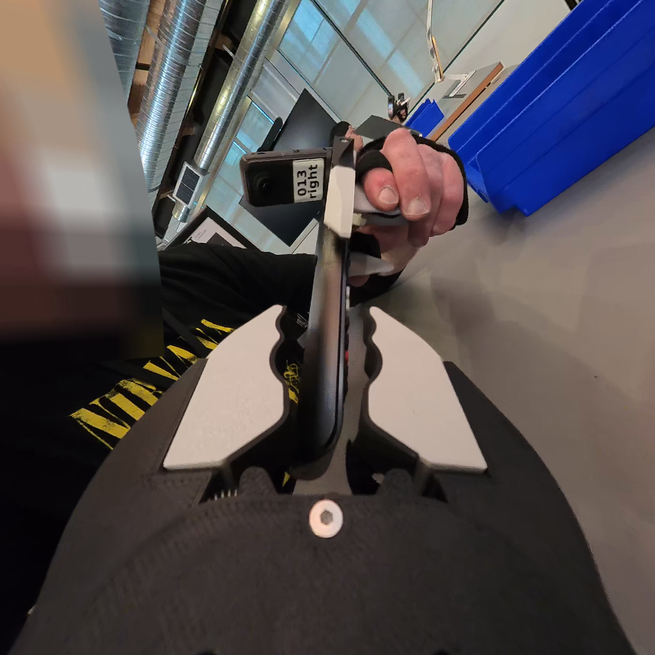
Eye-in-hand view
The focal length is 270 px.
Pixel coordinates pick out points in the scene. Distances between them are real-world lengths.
the spot at pixel column 449, row 111 ↔ the spot at pixel column 117, row 465 distance: 213 cm
the spot at pixel column 498, row 190 to the spot at pixel column 62, row 542 depth separation: 26 cm
the spot at pixel column 62, row 542 distance from the spot at pixel column 604, row 495: 21 cm
distance camera to the spot at pixel column 117, row 465: 6 cm
